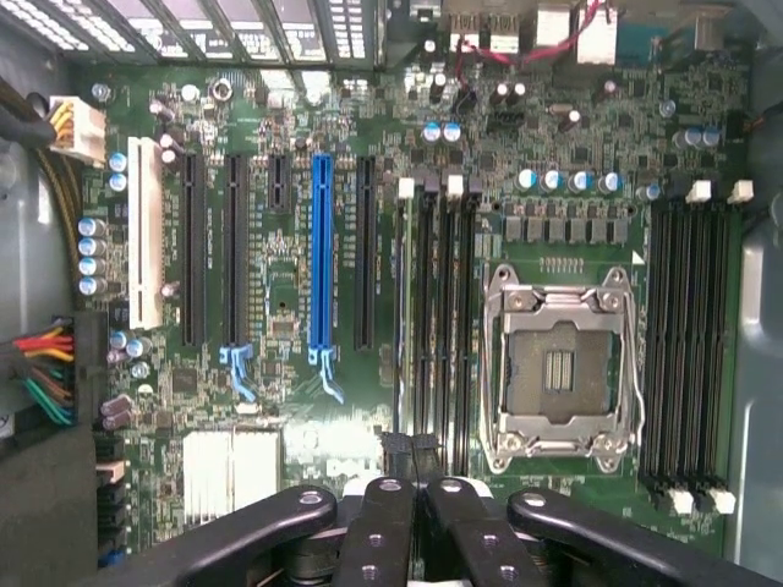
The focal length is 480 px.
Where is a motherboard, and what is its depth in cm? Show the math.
Pixel: (485, 257)
Endpoints: (87, 300), (738, 302)
Size in the image = sqrt((738 - 87)^2 + (302 - 300)^2) = 651 px
True size ≈ 32.0 cm
Depth = focal length * true size / size in the image = 480 * 32.0 / 651 = 23.6 cm
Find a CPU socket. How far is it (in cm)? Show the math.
Pixel: (560, 396)
Endpoints: (561, 285), (561, 455)
Size in the image = 455 - 285 = 170 px
True size ≈ 8.3 cm
Depth = focal length * true size / size in the image = 480 * 8.3 / 170 = 23.4 cm
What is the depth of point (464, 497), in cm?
10.4
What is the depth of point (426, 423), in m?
0.23
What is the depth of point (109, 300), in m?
0.23
